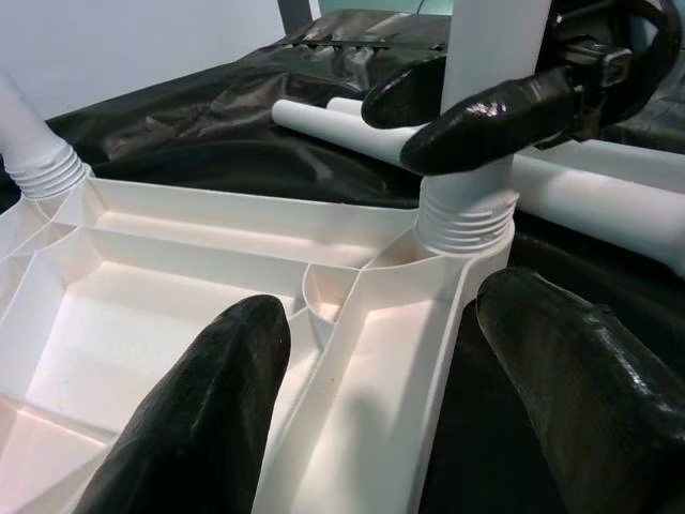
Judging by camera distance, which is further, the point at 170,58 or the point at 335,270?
the point at 170,58

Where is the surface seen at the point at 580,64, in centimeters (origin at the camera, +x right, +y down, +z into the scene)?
(8.1, -6.7, 15.0)

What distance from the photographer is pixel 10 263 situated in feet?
0.84

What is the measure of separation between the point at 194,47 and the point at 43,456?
568 mm

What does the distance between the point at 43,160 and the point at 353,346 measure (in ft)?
0.76

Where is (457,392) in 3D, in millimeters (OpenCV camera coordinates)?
(48, 58, 187)

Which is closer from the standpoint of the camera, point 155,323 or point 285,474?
point 285,474

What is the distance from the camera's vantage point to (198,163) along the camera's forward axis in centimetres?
34.6

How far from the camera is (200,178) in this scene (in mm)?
331

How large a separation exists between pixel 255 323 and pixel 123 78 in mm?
562

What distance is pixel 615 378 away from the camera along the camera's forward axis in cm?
6.1

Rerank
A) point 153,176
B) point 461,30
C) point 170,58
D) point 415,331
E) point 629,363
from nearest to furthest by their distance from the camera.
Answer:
point 629,363
point 461,30
point 415,331
point 153,176
point 170,58

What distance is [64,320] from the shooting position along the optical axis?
0.24m

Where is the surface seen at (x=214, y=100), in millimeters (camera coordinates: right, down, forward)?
(-128, -152, 418)

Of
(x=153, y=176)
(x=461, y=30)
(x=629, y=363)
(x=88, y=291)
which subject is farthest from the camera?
(x=153, y=176)

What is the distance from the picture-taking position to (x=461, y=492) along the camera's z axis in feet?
0.52

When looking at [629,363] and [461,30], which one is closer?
[629,363]

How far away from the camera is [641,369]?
2.40 inches

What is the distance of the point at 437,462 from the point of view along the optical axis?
0.550ft

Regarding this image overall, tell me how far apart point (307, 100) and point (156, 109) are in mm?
154

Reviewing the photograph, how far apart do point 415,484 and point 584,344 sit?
113mm

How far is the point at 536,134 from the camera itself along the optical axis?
15.0 centimetres

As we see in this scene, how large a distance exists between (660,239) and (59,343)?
31.0 cm
